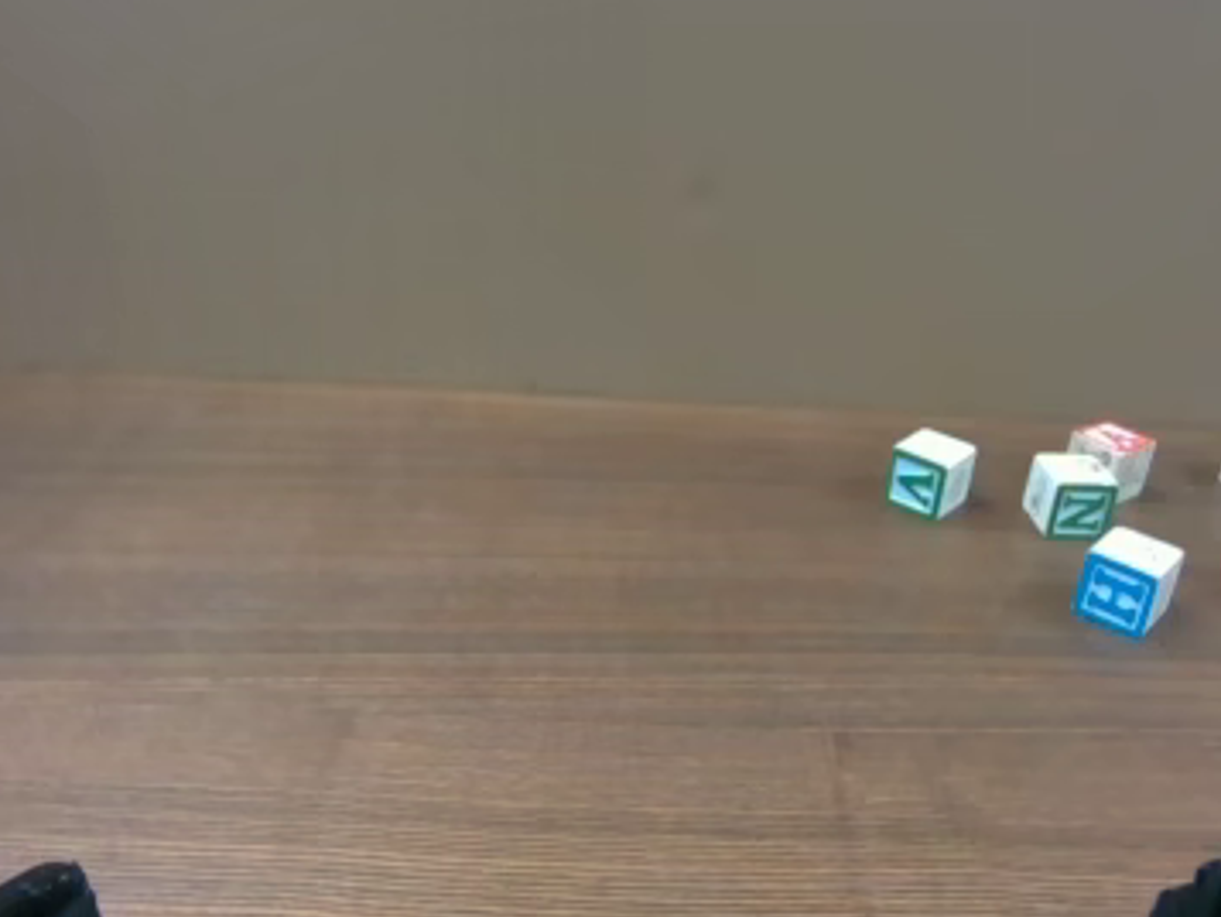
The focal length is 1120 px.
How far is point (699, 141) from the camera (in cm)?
55.7
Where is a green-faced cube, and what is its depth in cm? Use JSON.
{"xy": [1068, 497], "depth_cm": 50.5}
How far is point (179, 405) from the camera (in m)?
0.581
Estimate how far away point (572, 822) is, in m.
0.340
